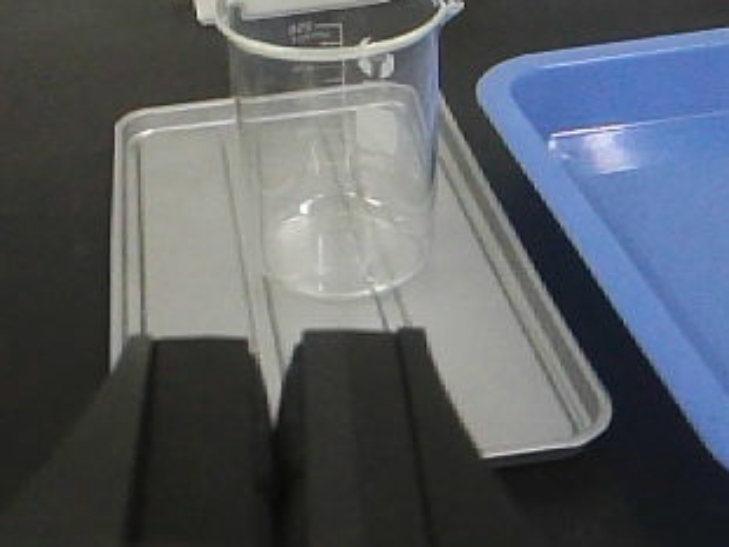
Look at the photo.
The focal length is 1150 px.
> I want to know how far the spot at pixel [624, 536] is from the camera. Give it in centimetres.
32.2 cm
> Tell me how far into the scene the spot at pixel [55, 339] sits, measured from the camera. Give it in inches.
15.6 in
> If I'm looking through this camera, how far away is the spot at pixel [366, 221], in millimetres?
387 mm
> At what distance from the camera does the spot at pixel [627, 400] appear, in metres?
0.364 m
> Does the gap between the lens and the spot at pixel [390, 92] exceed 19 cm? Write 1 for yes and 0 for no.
1
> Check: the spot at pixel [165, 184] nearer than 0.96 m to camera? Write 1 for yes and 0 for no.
1
